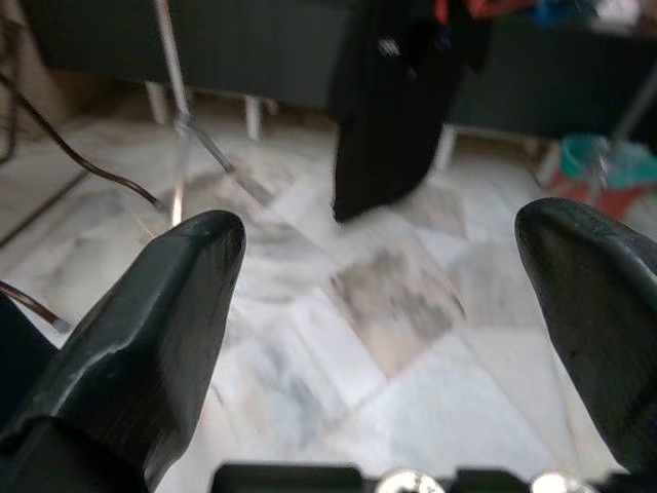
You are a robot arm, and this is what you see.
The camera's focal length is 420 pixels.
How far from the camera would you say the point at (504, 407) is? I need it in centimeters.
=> 85.5cm
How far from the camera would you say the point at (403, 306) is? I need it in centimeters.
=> 101.4cm
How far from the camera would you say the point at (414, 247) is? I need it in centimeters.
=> 114.5cm
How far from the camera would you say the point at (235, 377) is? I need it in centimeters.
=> 89.0cm
